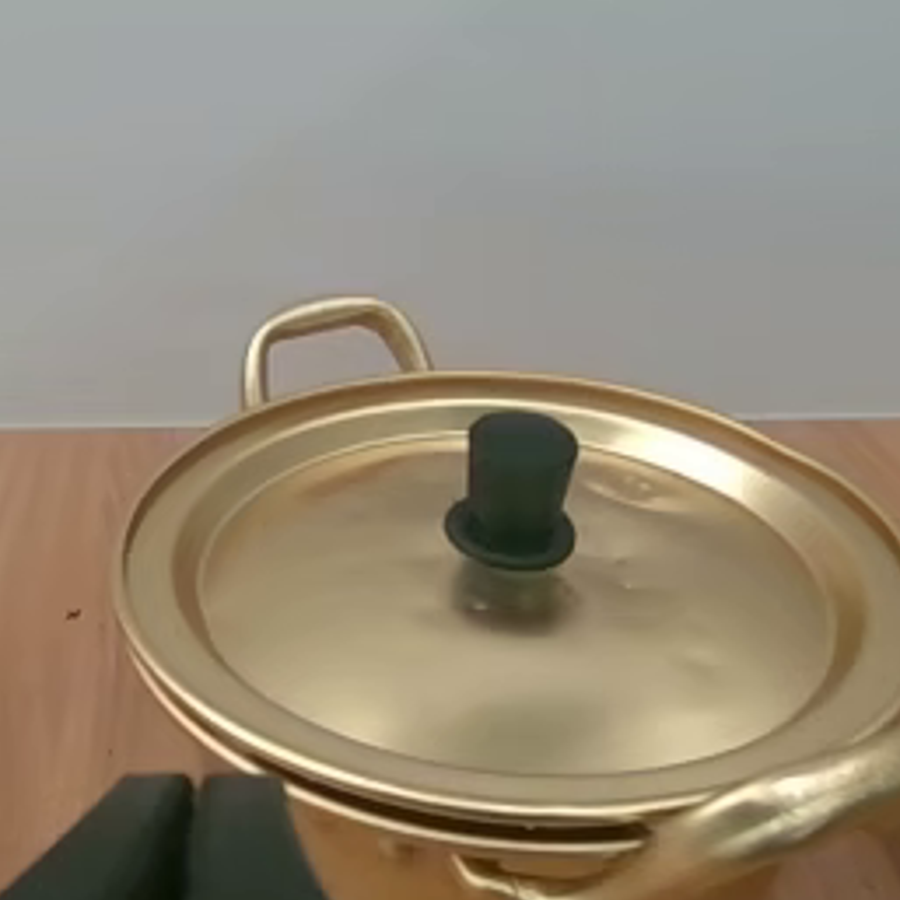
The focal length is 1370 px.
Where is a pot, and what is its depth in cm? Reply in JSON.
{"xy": [569, 653], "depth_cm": 25.7}
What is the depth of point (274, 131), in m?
0.44
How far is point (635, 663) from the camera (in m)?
0.26
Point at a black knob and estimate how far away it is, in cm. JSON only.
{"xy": [506, 523], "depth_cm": 27.6}
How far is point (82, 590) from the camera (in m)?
0.40
